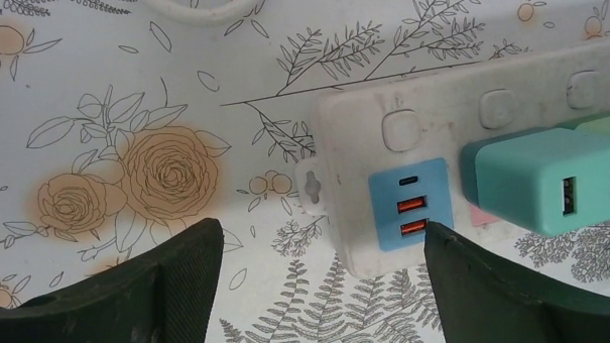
Query: Ranked by vertical place in the image, with rank 1 nearest the top edge, which of the blue USB block located at (410, 195) or the white power strip has the higher-numbered rank?
Result: the blue USB block
Query: If the photo were rotated 90 degrees clockwise, which would be further left: the white power strip or the blue USB block located at (410, 195)?
Result: the blue USB block
Query: Would the NumPy slice img[:, :img.shape[1] // 2] include the white power strip?
Result: no
